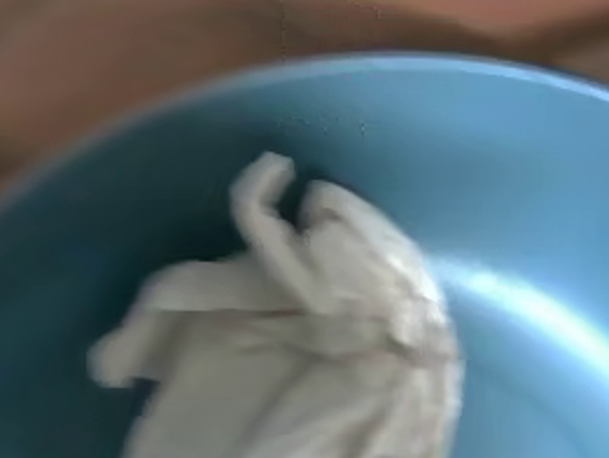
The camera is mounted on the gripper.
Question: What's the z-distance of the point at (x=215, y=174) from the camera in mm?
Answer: 130

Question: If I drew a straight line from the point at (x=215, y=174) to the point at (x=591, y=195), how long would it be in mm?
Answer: 66

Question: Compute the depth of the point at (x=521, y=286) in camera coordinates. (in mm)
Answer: 154

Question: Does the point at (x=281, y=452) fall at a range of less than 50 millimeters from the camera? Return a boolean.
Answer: false

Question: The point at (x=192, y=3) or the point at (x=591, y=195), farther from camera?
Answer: point at (x=192, y=3)

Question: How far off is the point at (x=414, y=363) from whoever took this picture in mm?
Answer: 128

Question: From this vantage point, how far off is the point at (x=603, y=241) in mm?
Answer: 143

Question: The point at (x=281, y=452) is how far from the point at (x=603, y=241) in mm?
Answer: 71

